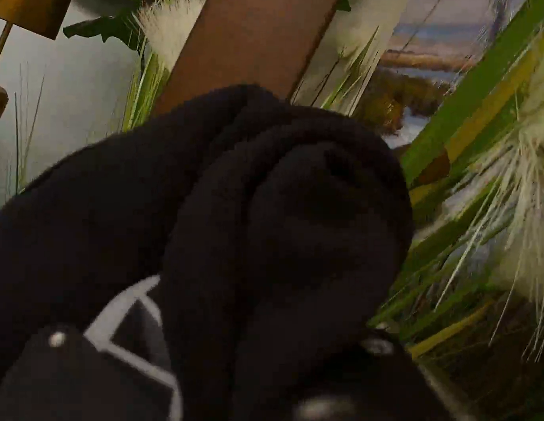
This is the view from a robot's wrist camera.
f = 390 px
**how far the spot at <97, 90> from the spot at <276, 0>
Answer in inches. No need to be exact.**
It's about 54 inches.

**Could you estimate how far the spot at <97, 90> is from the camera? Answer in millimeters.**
1340 millimeters from the camera.

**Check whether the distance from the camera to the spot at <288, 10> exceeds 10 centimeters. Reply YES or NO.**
YES

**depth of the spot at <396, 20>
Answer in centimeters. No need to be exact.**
Maybe 89 centimeters.

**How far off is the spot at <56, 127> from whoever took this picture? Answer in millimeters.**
Roughly 1347 millimeters from the viewpoint.

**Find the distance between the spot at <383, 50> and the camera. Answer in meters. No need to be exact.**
Maybe 0.89 meters.

